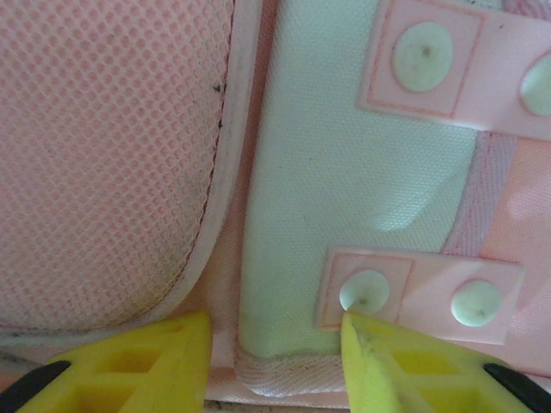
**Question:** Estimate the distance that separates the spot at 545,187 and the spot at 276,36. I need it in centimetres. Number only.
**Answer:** 7.9

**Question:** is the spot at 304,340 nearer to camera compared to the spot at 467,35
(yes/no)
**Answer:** no

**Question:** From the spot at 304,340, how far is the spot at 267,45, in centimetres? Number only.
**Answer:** 7.5

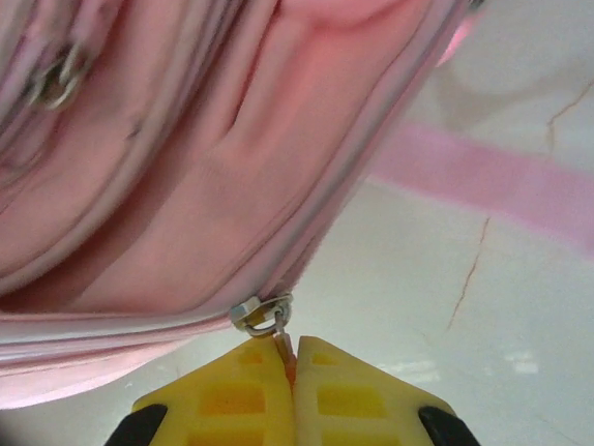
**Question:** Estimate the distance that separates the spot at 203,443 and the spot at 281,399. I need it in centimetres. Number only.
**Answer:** 1.4

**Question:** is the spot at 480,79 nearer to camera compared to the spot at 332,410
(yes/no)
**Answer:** no

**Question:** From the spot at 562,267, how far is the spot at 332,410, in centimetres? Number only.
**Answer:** 12.6

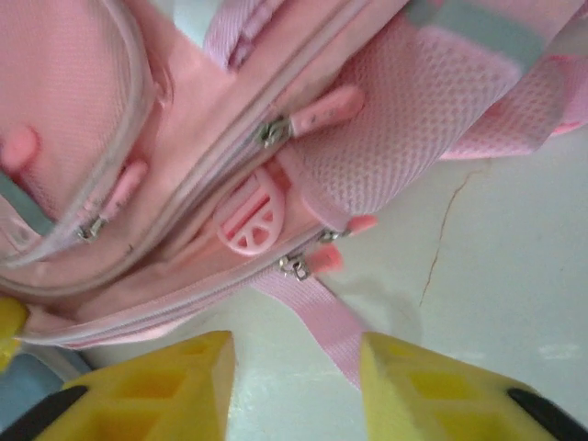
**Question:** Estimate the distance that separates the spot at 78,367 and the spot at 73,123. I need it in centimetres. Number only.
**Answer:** 19.4

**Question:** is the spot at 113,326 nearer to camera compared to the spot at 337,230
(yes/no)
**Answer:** no

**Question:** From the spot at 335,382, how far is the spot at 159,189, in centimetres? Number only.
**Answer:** 15.0

